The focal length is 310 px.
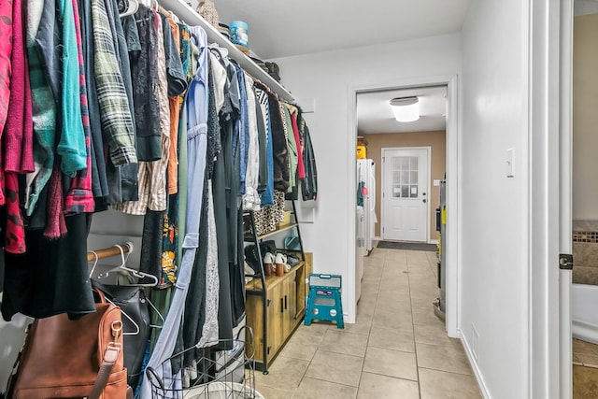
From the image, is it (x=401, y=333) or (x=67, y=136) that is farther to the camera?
(x=401, y=333)

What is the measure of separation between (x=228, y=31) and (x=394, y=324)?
8.34 ft

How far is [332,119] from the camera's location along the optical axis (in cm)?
271

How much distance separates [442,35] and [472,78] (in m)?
0.62

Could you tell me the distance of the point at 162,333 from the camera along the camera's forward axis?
1.11 m

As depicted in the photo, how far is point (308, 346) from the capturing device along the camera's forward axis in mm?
2234

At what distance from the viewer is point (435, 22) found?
7.40 ft

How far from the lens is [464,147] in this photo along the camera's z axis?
2254mm

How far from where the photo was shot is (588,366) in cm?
124

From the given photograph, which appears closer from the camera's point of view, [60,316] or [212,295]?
[60,316]

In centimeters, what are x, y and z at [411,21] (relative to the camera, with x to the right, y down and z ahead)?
(82, -130, 224)

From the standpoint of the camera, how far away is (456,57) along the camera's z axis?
94.7 inches

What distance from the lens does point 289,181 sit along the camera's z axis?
2051mm

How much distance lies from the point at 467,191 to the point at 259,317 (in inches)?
66.2

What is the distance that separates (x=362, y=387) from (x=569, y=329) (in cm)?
110

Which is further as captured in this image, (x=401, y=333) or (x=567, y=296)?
(x=401, y=333)

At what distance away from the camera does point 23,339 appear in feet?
3.78

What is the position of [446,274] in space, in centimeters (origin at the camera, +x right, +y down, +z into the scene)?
(119, 60, 248)

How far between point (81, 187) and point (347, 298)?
2344mm

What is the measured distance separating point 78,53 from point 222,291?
101 cm

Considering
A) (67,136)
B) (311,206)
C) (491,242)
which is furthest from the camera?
(311,206)

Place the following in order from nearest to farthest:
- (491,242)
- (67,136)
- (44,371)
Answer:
(67,136)
(44,371)
(491,242)

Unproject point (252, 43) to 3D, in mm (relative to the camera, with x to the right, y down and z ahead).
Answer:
(-393, -1324, 2602)
